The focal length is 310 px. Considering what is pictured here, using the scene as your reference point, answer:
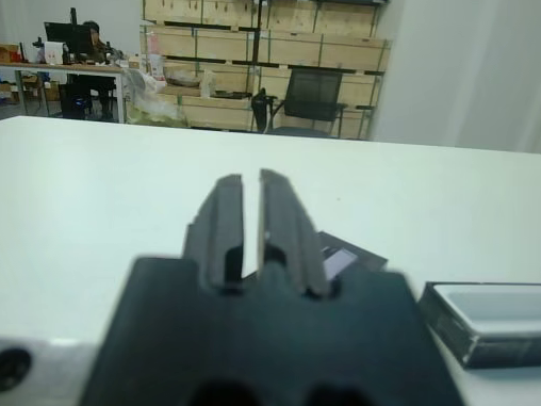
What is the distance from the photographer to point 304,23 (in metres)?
3.168

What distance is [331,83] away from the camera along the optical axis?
3.031m

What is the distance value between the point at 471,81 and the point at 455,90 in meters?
0.143

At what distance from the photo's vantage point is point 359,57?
10.393 feet

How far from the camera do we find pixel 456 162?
2.009 feet

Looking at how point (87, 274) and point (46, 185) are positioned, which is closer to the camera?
point (87, 274)

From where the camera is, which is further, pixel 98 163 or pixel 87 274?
pixel 98 163

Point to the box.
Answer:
[518,320]

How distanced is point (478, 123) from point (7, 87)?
5.123 metres

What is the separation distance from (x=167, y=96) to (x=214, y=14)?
933mm

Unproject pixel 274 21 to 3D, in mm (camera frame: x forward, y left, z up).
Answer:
(3154, -35, 1808)

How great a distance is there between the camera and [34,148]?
0.488 meters

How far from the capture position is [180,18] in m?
3.084

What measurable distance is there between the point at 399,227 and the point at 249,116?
9.708 feet

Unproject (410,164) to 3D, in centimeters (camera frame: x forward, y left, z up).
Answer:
(57.4, -24.8, 6.8)

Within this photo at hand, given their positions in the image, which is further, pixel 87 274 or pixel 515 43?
pixel 515 43

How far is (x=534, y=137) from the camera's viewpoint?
3052mm

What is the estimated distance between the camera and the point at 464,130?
3087 millimetres
